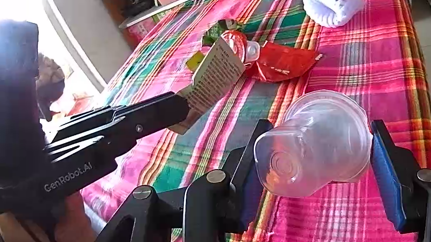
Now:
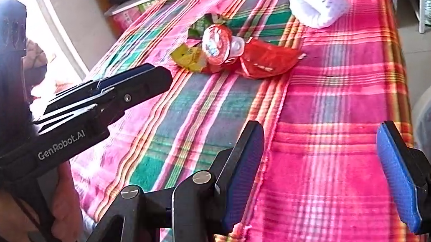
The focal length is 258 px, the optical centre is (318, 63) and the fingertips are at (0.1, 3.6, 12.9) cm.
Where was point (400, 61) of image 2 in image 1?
[418, 56]
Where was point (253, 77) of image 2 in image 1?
[271, 81]
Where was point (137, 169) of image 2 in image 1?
[158, 179]
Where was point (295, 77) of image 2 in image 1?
[313, 78]
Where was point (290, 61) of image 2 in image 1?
[308, 62]
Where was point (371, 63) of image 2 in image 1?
[390, 60]
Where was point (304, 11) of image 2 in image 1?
[318, 10]
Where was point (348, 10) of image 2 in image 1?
[363, 7]
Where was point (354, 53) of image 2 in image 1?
[371, 50]
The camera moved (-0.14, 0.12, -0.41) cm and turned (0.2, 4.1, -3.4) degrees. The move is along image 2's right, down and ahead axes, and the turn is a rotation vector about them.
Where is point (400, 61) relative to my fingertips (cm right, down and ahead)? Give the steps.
In image 1: (418, 56)
Lens distortion: small
With the camera's turn undone = (418, 56) rotated by (-0.2, -4.1, 3.4) degrees = (398, 62)
Parallax in x = 398 - 400 = -2 px, too small to triangulate
Depth ≈ 25.9 cm
Right of the camera ≈ 8.6 cm
Down from the camera ≈ -0.2 cm
Offset = (right, down, depth) - fingertips = (8.6, -0.2, 25.9) - (0.1, 3.6, 12.9) = (8.5, -3.8, 13.0) cm
Between the fingers? no
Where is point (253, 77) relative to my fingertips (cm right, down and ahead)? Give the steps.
In image 1: (271, 81)
Lens distortion: small
With the camera's turn undone = (271, 81) rotated by (-0.2, -4.1, 3.4) degrees = (251, 79)
Parallax in x = 251 - 253 = -2 px, too small to triangulate
Depth ≈ 26.8 cm
Right of the camera ≈ -6.9 cm
Down from the camera ≈ 1.4 cm
Offset = (right, down, depth) - fingertips = (-6.9, 1.4, 26.8) - (0.1, 3.6, 12.9) = (-7.0, -2.2, 13.9) cm
Between the fingers? no
